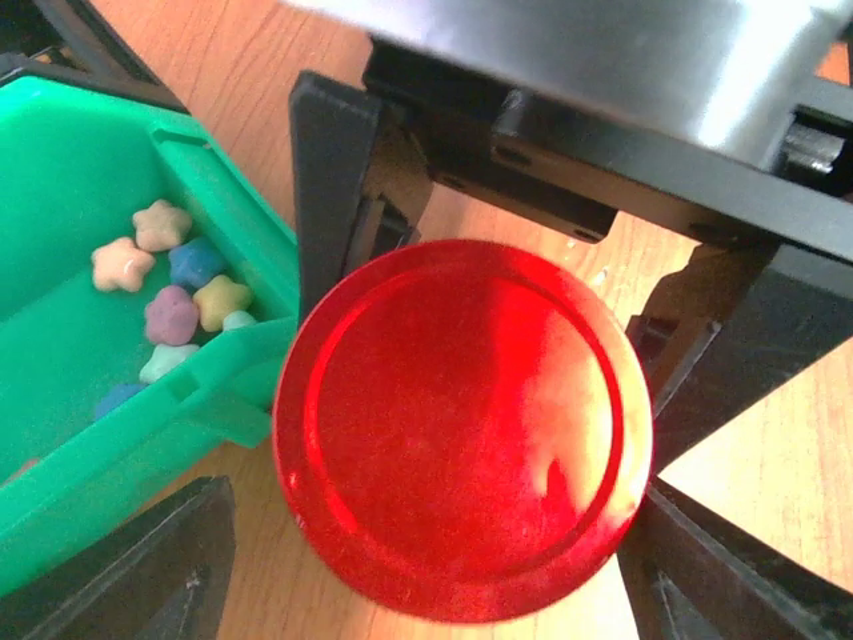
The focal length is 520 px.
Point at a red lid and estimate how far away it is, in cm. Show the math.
Location: (463, 416)
Edge pixels: (275, 431), (651, 431)
Apparent size = 651 − 275 = 376 px
Actual size ≈ 5.9 cm
Distance = focal length × actual size / apparent size = 520 × 5.9 / 376 = 8.2 cm
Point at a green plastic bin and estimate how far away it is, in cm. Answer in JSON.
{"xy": [87, 156], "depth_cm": 18.4}
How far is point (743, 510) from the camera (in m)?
0.196
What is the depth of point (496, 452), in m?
0.081
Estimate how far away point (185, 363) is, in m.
0.131
